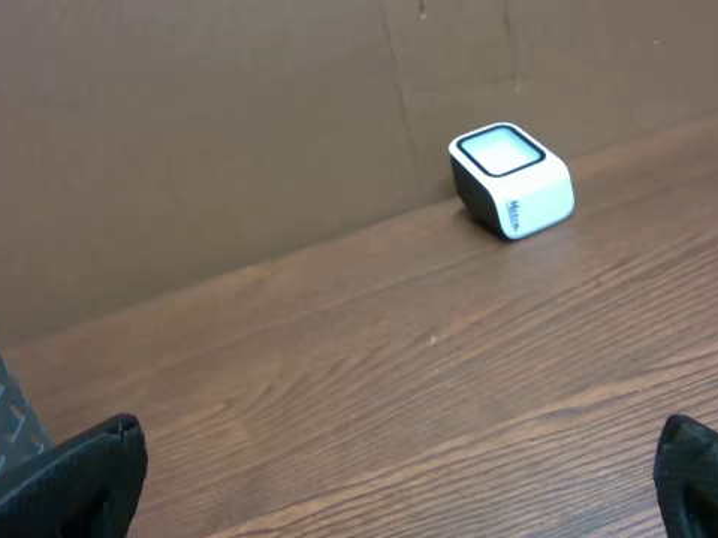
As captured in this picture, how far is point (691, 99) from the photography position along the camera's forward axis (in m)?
0.636

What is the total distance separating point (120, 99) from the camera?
55.3 centimetres

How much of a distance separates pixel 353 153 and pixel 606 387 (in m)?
0.414

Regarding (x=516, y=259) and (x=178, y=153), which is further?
(x=178, y=153)

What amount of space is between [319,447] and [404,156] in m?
0.400

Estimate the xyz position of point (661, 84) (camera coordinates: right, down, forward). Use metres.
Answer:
(0.406, -0.248, 0.621)

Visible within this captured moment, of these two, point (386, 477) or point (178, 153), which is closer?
point (386, 477)

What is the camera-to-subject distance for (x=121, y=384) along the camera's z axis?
0.474 m

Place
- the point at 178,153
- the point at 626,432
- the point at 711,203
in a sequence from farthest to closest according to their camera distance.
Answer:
the point at 178,153
the point at 711,203
the point at 626,432

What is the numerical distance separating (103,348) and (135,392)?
12.2 centimetres

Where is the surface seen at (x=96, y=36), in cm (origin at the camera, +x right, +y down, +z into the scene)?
(-27.4, -24.4, 52.5)

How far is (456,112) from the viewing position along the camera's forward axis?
60.3 centimetres

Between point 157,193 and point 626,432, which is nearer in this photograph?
point 626,432

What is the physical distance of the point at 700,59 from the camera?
2.012 ft

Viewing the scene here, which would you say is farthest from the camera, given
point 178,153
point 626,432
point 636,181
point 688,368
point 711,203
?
point 178,153

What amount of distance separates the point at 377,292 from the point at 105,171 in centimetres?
35.5

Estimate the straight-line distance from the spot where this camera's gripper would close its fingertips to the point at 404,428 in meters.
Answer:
0.241

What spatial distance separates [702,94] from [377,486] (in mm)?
686

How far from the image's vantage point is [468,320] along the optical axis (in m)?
0.403

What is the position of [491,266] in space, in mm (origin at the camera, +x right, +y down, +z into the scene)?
(129, -2, 466)

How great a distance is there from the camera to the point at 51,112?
0.551 meters

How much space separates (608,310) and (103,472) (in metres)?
0.366

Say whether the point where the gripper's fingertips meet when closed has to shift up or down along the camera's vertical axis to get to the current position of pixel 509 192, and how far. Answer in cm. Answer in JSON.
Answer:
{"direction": "up", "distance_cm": 11.0}

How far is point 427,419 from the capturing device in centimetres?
32.4

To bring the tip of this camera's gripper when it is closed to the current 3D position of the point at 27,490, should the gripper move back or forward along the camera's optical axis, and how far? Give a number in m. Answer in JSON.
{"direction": "back", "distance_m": 0.025}

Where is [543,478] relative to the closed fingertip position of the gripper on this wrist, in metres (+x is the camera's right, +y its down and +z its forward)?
(0.097, 0.083, 0.166)

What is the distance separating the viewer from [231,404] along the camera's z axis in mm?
400
